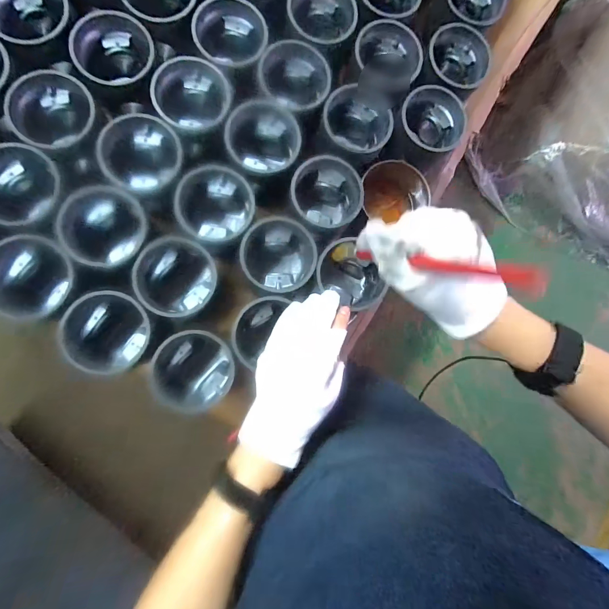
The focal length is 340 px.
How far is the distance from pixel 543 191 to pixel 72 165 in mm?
1793

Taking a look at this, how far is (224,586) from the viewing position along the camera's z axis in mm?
303

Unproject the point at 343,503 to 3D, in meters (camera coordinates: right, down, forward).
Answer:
(0.032, 0.164, 0.279)

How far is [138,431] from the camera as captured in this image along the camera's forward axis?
3.804 feet

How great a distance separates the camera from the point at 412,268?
0.272 m

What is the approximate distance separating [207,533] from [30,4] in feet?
2.056

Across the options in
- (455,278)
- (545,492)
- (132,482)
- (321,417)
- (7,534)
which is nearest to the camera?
(455,278)

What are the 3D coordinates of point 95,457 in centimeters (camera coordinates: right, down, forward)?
(-69.7, 50.9, 112.3)

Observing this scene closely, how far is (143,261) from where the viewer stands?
15.38 inches

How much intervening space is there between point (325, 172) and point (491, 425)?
1997 mm

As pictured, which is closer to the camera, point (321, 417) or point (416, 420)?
point (321, 417)

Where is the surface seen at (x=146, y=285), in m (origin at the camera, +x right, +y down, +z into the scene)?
(-0.190, -0.023, 0.404)

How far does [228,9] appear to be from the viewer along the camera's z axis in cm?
42.8

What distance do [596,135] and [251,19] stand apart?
63.78 inches

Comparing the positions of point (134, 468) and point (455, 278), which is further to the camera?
point (134, 468)

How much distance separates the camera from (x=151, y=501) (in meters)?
1.113

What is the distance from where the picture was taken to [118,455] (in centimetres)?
112.6

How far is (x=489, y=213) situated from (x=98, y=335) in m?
1.723

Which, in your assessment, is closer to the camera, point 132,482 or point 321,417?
point 321,417

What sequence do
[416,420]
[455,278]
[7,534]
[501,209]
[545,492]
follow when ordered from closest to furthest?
[455,278]
[416,420]
[7,534]
[501,209]
[545,492]

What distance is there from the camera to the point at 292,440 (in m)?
0.353

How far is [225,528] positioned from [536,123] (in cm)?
180.3

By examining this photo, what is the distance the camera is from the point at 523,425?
5.996ft
